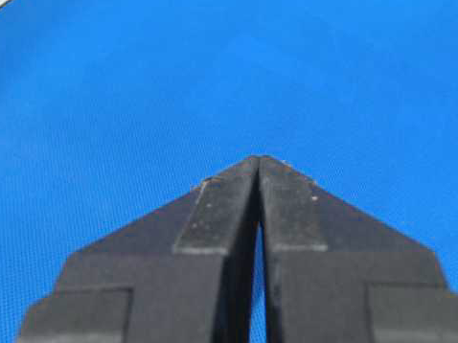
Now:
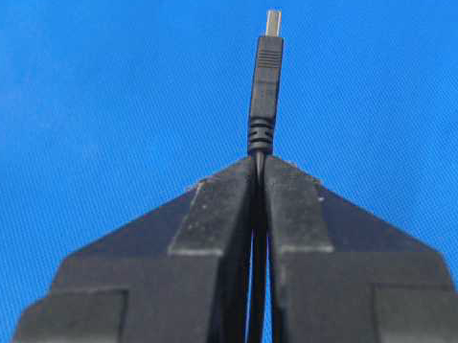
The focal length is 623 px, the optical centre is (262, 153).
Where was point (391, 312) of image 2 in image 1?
on the gripper
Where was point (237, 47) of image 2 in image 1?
[253, 142]
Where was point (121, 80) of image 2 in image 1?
[142, 151]
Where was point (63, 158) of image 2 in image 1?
[76, 210]
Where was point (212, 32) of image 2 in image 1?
[232, 125]
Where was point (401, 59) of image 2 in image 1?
[400, 180]
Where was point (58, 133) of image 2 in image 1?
[76, 187]
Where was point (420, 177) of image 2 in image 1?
hidden
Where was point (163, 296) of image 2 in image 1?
on the gripper
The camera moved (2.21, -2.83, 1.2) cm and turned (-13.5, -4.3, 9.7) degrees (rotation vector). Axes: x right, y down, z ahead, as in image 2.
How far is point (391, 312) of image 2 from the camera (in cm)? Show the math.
Same point in image 1: it moves with the camera, so can't triangulate
Estimated depth ≈ 7.9 cm
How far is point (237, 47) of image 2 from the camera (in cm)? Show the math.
Same point in image 1: (253, 142)
Lens distortion: small
Corrected for the turn = (253, 142) rotated by (13.5, 4.3, -9.7) degrees = (286, -10)
Disparity in y = -10 − 47 = -57 px
Pixels from centre = -10 − 153 = -163 px
Depth = (focal length × move down − pixels from centre × move ahead) / disparity = (623 × (-2.83) − (-163) × 1.2) / (-57) = (-1763.09 − (-195.6)) / (-57) = -1567.49 / (-57) = 27.5 cm
